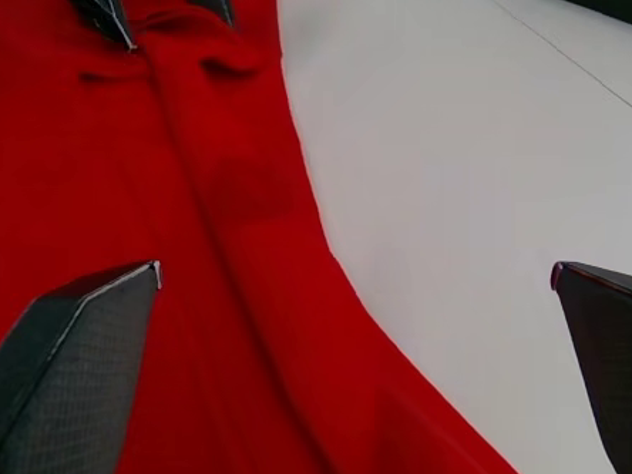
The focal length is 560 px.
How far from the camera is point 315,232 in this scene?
0.223 m

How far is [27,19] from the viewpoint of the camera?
0.305 meters

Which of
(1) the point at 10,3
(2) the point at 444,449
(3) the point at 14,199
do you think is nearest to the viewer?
(2) the point at 444,449

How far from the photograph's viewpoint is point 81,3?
290 mm

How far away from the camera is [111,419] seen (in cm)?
7.9

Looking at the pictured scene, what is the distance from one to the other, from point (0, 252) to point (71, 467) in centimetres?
15.7

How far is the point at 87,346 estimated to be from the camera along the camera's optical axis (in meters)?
0.072

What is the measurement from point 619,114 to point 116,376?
337 millimetres

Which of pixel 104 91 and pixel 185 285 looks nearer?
pixel 185 285

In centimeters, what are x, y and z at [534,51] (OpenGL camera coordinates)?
(15.0, 12.7, -37.6)

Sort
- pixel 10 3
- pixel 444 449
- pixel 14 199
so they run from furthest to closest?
pixel 10 3 > pixel 14 199 > pixel 444 449

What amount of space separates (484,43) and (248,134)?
8.15 inches

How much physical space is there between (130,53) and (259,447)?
0.221 m

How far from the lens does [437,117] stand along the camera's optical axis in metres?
0.305

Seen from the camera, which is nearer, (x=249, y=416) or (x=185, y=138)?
(x=249, y=416)

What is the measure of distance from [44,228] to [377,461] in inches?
5.73

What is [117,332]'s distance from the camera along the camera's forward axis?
3.23 inches

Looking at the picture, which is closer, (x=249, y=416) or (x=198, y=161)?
(x=249, y=416)

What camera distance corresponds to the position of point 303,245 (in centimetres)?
21.4

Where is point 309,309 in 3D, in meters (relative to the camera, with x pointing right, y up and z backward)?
(-0.002, -0.025, -0.193)

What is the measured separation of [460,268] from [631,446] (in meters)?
0.150

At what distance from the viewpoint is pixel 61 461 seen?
0.213 feet

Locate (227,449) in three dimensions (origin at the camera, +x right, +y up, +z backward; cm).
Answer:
(-2.5, -6.0, -16.0)
